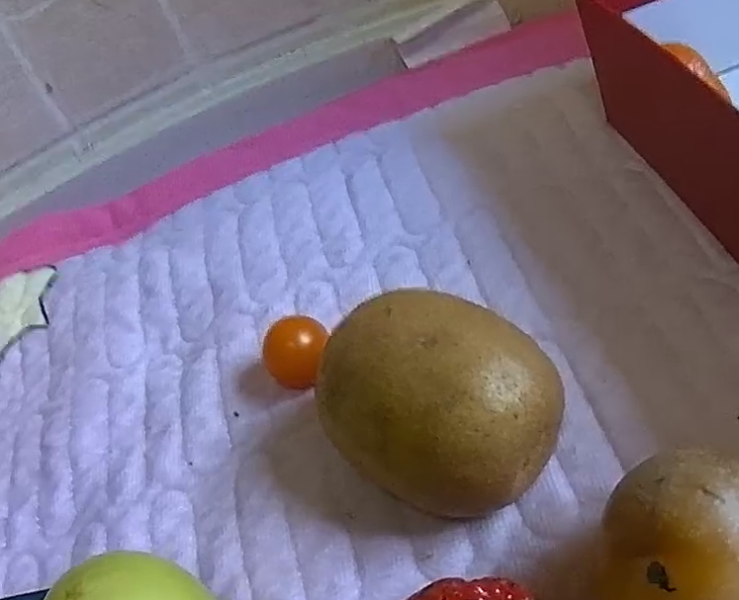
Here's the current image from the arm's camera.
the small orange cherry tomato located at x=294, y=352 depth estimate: 9.2 inches
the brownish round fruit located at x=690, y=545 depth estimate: 5.4 inches
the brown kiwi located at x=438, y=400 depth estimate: 6.8 inches
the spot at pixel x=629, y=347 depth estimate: 8.4 inches
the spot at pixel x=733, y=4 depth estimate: 10.4 inches
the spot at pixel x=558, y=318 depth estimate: 9.0 inches
